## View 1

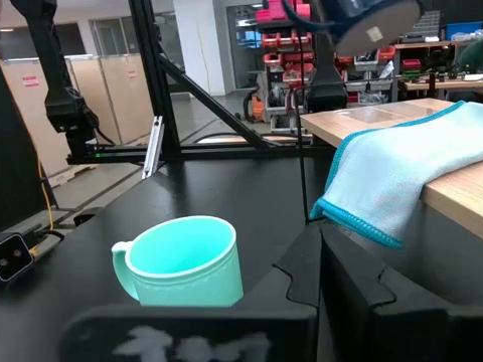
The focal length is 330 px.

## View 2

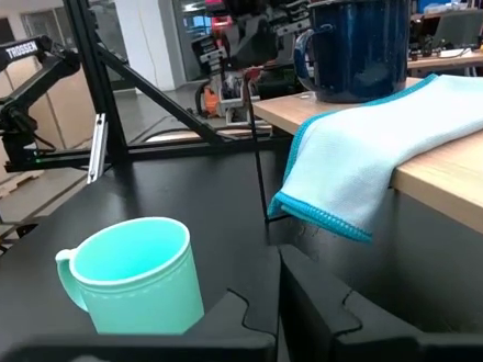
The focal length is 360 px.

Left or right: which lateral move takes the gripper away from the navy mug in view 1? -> Left.
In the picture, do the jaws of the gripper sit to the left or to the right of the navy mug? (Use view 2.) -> Left.
